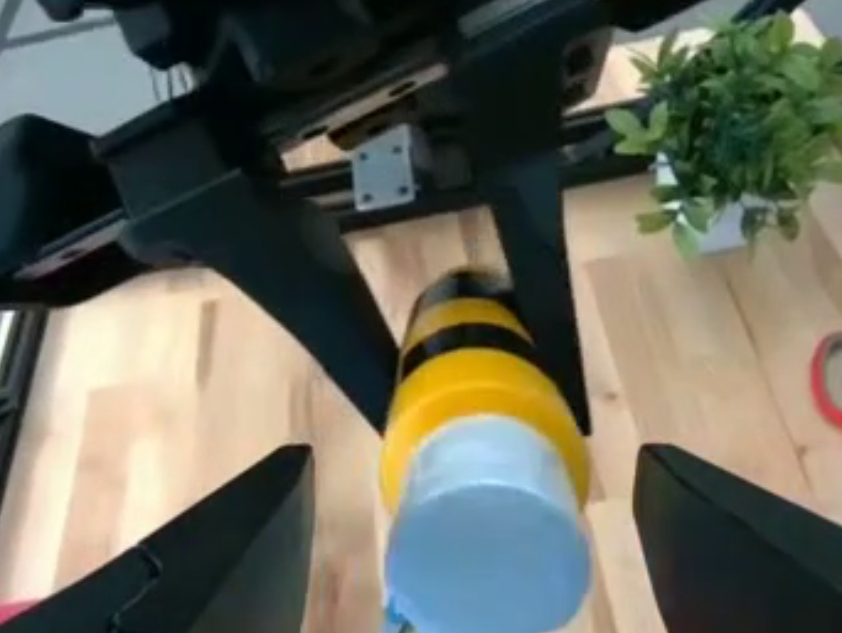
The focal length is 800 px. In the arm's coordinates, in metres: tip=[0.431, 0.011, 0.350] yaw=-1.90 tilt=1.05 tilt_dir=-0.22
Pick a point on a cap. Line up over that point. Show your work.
Cap: pixel (488, 550)
Where the gripper would land: (479, 474)
Gap right in the image ~ 0.000 m
Gap up in the image ~ -0.010 m
Image right, in the arm's axes = (cos(yaw), sin(yaw)) = (cos(-1.90), sin(-1.90)) = (-0.323, -0.946)
Image up, in the arm's axes = (-sin(yaw), cos(yaw)) = (0.946, -0.323)
Move = gap right * image right + gap up * image up = 0.000 * (-0.323, -0.946) + (-0.010) * (0.946, -0.323) = (-0.009, 0.003) m
New position = tip + move = (0.431, 0.011) + (-0.009, 0.003) = (0.422, 0.014) m
Length of the move = sqrt((-0.009)**2 + 0.003**2) = 0.009 m
Lined up to begin with (within 0.02 m)? 0.009 < 0.02, so yes
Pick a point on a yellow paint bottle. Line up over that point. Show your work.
Yellow paint bottle: pixel (483, 447)
Where the gripper would land: (479, 474)
Gap right in the image ~ 0.001 m
Gap up in the image ~ 0.003 m
Image right, in the arm's axes = (cos(yaw), sin(yaw)) = (cos(-1.90), sin(-1.90)) = (-0.323, -0.946)
Image up, in the arm's axes = (-sin(yaw), cos(yaw)) = (0.946, -0.323)
Move = gap right * image right + gap up * image up = 0.001 * (-0.323, -0.946) + 0.003 * (0.946, -0.323) = (0.003, -0.002) m
New position = tip + move = (0.431, 0.011) + (0.003, -0.002) = (0.434, 0.009) m
Length of the move = sqrt(0.003**2 + (-0.002)**2) = 0.004 m
Lined up to begin with (within 0.02 m)? 0.004 < 0.02, so yes
